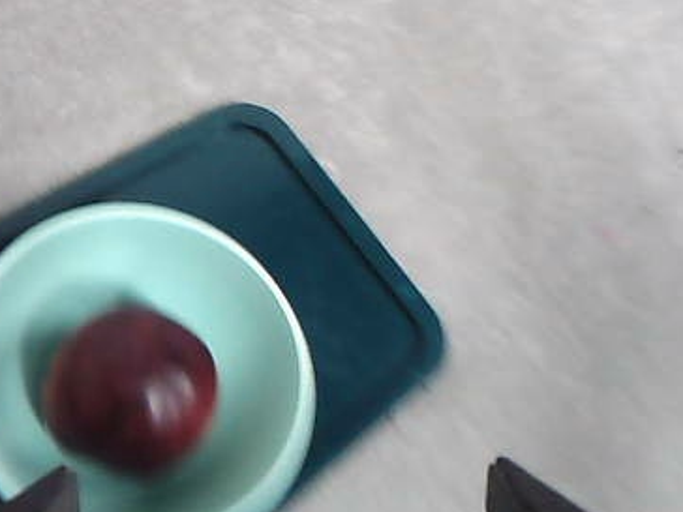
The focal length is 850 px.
Determine if the bowl at (258, 376) is positioned left of the end effector.
A) No
B) Yes
B
depth from camera for the bowl at (258, 376)
A) 25.9 inches
B) 12.9 inches
C) 3.2 inches
D) 6.4 inches
B
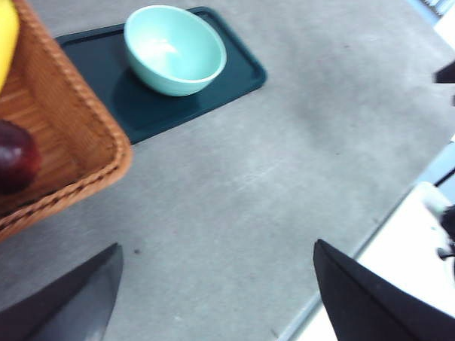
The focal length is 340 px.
Determine if the bowl at (175, 50) is positioned left of the end effector.
A) No
B) Yes
B
depth from camera for the bowl at (175, 50)
A) 8.8 inches
B) 12.7 inches
C) 6.1 inches
D) 18.3 inches
D
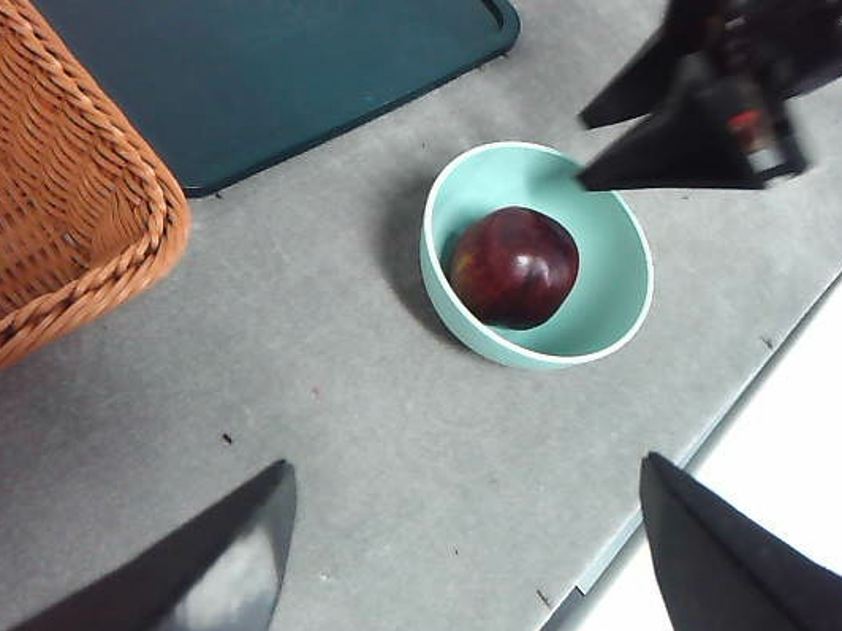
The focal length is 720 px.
Determine if the dark tray at (255, 35) is positioned left of the end effector.
A) No
B) Yes
B
depth from camera for the dark tray at (255, 35)
A) 30.4 inches
B) 59.2 inches
C) 8.0 inches
D) 15.6 inches
D
